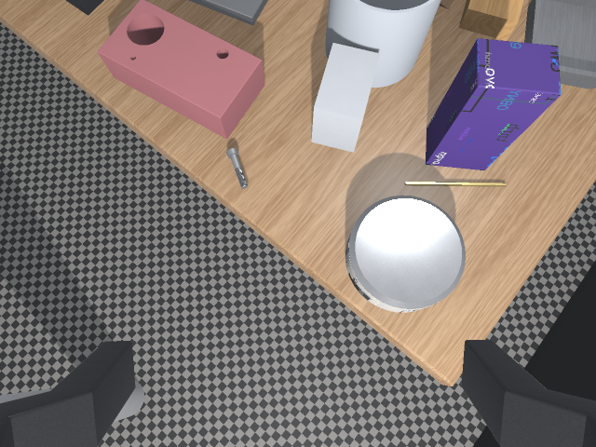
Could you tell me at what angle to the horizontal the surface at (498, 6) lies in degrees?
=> 0°
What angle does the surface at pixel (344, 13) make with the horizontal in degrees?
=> 90°
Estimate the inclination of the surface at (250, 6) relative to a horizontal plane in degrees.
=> 0°
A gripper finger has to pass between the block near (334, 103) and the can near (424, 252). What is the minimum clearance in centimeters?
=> 6cm
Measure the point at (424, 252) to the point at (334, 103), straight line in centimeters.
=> 13cm
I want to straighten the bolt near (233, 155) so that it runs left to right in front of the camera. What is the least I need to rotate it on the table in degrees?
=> 70°
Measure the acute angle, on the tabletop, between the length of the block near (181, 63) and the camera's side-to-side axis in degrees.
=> 30°
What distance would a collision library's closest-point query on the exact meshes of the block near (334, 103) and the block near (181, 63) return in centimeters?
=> 5cm
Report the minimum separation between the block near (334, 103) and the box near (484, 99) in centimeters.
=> 6cm
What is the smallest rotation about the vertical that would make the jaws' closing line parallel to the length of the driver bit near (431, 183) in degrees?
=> 1°
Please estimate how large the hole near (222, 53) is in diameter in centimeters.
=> 1cm
